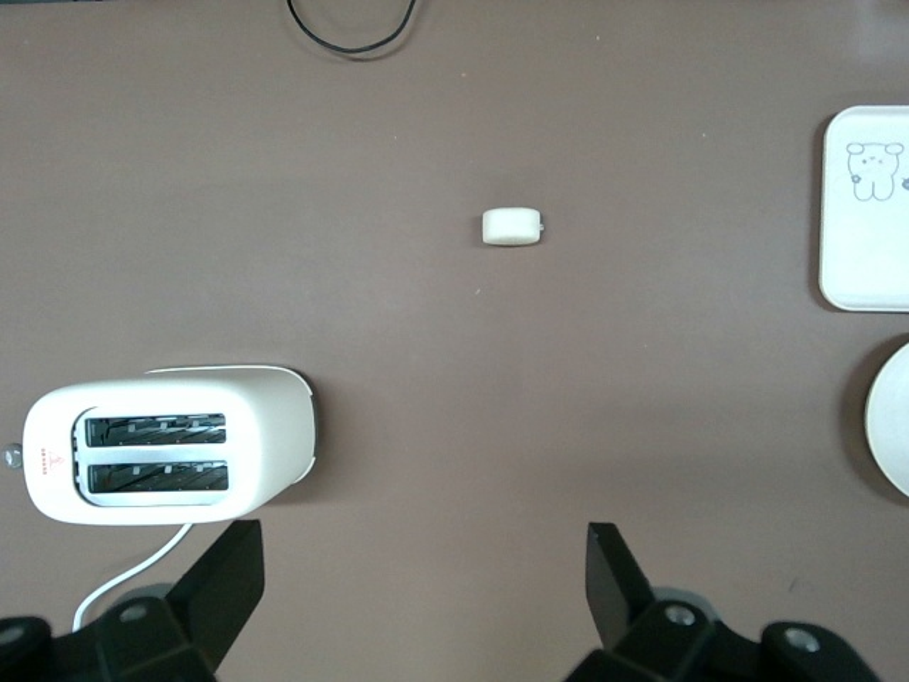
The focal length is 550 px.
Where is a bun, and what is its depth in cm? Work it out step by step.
Position in the image: (512, 226)
Opposite edges: (482, 227), (543, 227)
Size in pixels = 543 - 482 = 61 px
Actual size ≈ 6.5 cm
Distance from the camera = focal length · actual size / size in pixels = 550 · 6.5 / 61 = 58.6 cm
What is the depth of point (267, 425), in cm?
49.2
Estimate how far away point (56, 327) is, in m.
0.643
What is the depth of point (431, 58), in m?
0.621
